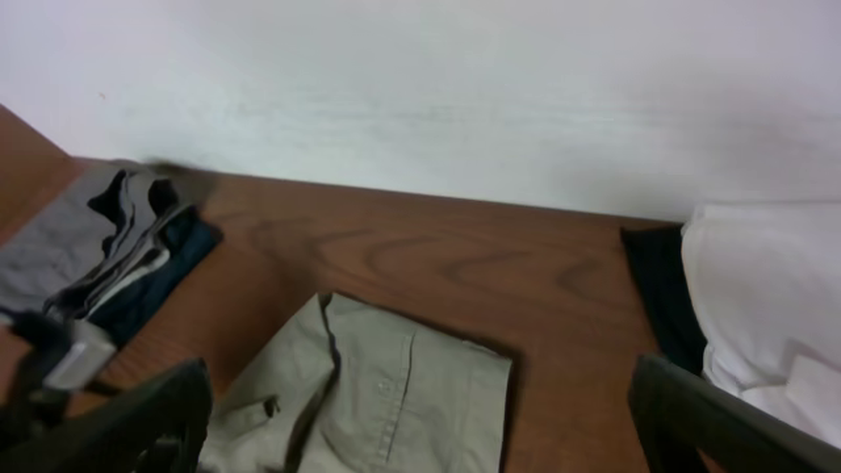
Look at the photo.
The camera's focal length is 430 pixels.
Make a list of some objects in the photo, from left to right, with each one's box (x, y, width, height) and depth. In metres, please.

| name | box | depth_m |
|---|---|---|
| grey folded clothing | [0, 162, 189, 157] | 0.637 |
| dark navy folded cloth | [87, 209, 135, 139] | 0.649 |
| grey-green folded garment | [200, 294, 311, 179] | 0.470 |
| dark navy folded cloth | [620, 226, 87, 150] | 0.451 |
| white cloth | [682, 202, 159, 239] | 0.387 |

